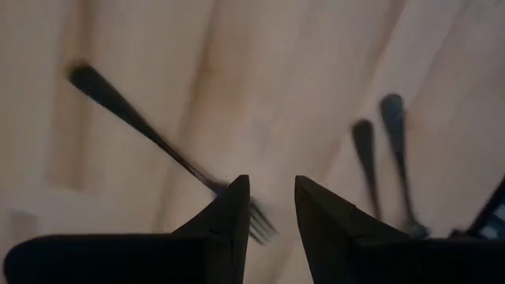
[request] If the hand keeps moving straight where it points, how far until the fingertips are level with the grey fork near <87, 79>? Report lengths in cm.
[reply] 9.1 cm
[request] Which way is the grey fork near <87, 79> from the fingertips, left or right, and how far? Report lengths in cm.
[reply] left: 13.2 cm
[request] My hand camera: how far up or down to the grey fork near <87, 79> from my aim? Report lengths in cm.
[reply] up: 3.7 cm
